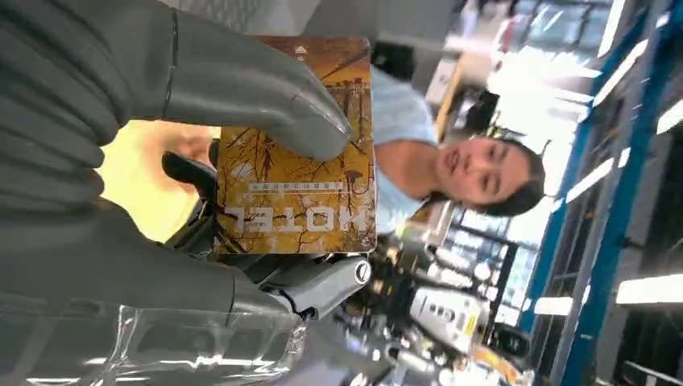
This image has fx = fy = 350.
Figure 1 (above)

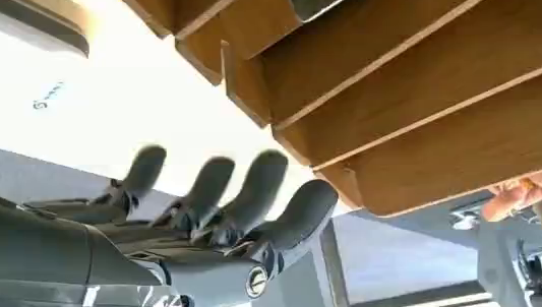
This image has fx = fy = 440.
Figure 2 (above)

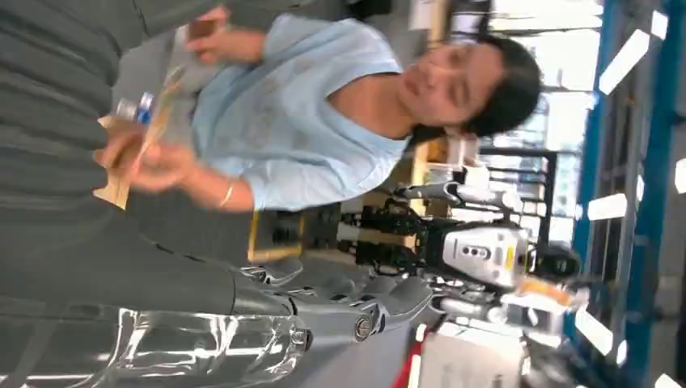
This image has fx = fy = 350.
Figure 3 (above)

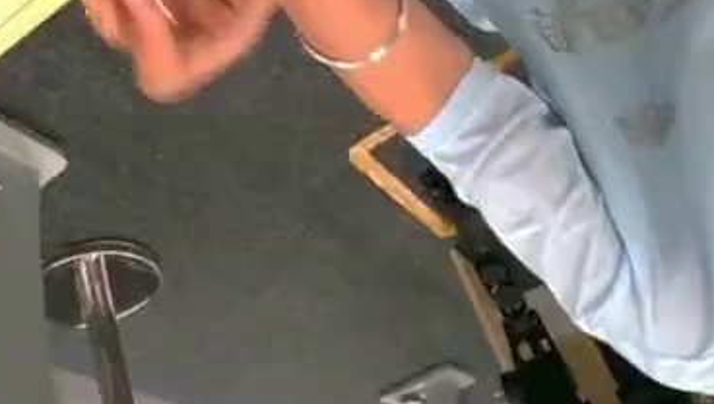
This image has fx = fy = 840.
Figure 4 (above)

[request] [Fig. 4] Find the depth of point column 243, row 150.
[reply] Somewhere near 6.4 feet.
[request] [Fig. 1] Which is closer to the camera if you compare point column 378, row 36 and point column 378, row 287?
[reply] Point column 378, row 287 is closest.
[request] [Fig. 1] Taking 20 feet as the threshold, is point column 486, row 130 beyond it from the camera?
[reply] Nope
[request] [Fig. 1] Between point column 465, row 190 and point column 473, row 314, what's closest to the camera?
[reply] Point column 465, row 190 is closest.
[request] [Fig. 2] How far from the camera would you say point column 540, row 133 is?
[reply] 0.5 feet.
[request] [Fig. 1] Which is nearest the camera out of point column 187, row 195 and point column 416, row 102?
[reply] Point column 187, row 195 sits closer.
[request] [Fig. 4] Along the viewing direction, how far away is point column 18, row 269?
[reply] Somewhere near 4.8 feet.
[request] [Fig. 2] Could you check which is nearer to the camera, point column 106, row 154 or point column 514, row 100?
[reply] It looks like point column 514, row 100 is nearer.
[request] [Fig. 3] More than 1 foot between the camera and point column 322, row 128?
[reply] Yep
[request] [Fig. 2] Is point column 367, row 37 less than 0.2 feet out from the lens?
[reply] Nope
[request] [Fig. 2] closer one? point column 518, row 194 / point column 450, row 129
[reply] I'd say point column 450, row 129.
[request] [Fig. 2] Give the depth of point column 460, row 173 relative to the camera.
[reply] It's about 0.6 feet away.
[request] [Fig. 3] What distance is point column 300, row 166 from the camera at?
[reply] Estimated at 2.5 feet.
